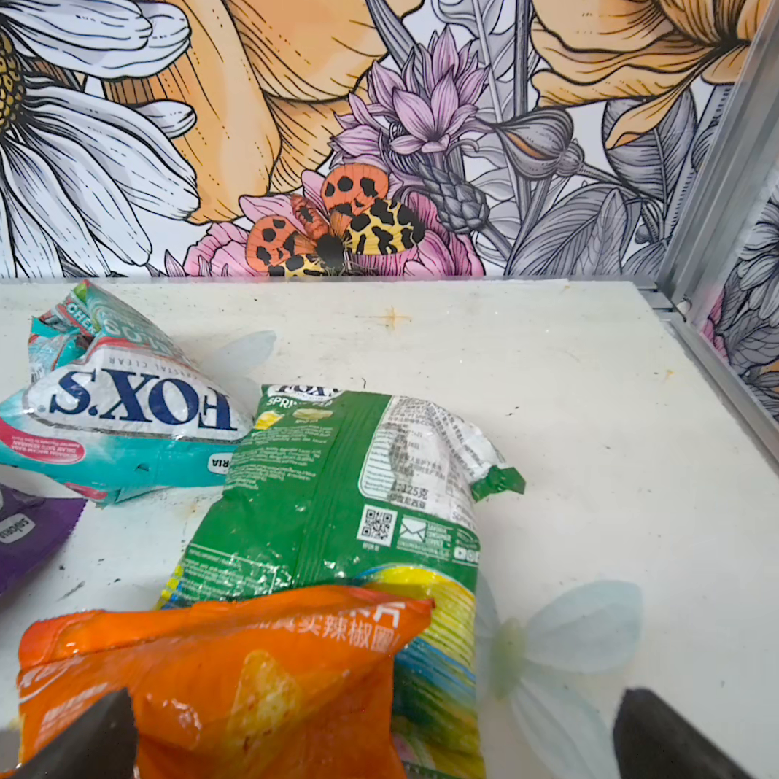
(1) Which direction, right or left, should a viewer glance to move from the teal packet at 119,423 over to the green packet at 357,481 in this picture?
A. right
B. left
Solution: A
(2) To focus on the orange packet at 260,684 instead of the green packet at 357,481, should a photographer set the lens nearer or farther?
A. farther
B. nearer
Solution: B
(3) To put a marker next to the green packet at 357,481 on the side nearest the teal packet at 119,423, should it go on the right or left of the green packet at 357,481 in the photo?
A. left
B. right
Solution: A
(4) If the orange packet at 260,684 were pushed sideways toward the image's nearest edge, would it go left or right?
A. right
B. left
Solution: B
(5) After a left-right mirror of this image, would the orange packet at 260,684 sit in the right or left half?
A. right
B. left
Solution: A
